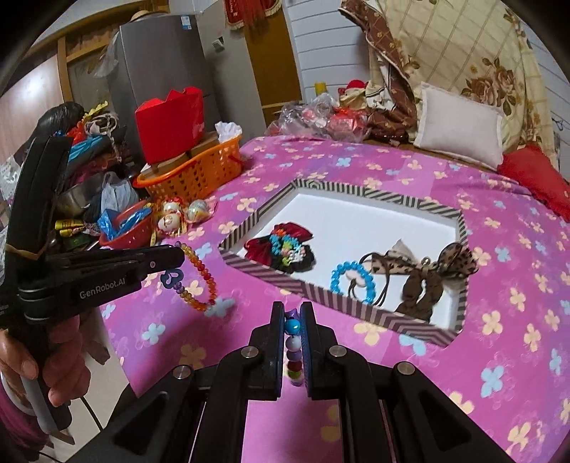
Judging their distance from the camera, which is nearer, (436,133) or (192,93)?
(192,93)

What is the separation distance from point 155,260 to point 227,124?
57.8cm

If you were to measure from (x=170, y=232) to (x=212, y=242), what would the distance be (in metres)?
0.121

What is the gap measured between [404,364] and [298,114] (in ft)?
3.410

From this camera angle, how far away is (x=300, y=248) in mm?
304

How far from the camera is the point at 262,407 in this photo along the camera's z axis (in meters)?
0.173

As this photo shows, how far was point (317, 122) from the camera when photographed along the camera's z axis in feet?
2.887

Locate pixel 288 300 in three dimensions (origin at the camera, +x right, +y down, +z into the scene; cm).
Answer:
(0.1, 5.9, 26.6)

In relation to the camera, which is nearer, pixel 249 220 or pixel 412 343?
pixel 412 343

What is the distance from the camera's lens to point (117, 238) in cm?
35.8

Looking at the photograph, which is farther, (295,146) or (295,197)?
(295,146)

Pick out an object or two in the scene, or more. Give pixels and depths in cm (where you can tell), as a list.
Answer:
- orange basket (199, 175): 50.8 cm
- blue bead bracelet (352, 281)
- orange bead bracelet (206, 276)
- leopard bow (427, 270): 22.8 cm
- multicoloured bead bracelet (295, 347)
- striped box (342, 298): 21.5 cm

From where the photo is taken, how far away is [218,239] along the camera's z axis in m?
0.391

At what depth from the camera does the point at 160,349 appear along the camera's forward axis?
0.236 metres

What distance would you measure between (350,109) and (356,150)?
41.0 centimetres

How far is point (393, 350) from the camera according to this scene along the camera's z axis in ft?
0.627

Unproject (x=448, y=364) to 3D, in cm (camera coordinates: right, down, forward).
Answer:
(16.7, 11.5, 15.9)

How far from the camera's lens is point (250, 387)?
0.204ft
